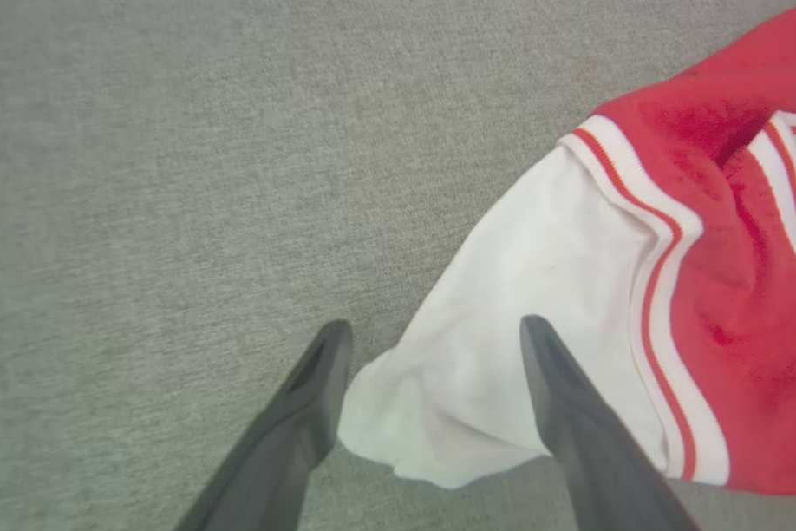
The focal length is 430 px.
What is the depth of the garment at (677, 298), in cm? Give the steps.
Actual size ≈ 13.9 cm
Opposite edges: (677, 76), (677, 476)
Size in pixels = 476 − 76 = 400 px
Distance from the camera = focal length × actual size / size in pixels = 430 × 13.9 / 400 = 14.9 cm
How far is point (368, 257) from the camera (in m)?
0.15
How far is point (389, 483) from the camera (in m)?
0.14
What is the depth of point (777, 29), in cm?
18.7
